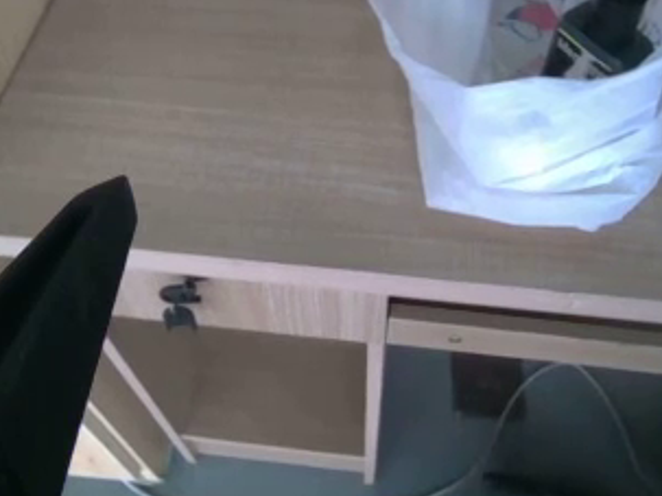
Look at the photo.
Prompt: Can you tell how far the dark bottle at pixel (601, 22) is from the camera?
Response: Somewhere near 44.3cm.

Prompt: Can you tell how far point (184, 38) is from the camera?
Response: Somewhere near 59.6cm.

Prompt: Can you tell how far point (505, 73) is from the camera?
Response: Somewhere near 56.4cm.

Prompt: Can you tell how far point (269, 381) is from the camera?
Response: Somewhere near 105.0cm.

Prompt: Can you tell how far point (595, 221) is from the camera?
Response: Somewhere near 45.5cm.

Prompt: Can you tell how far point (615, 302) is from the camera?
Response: Somewhere near 46.5cm.

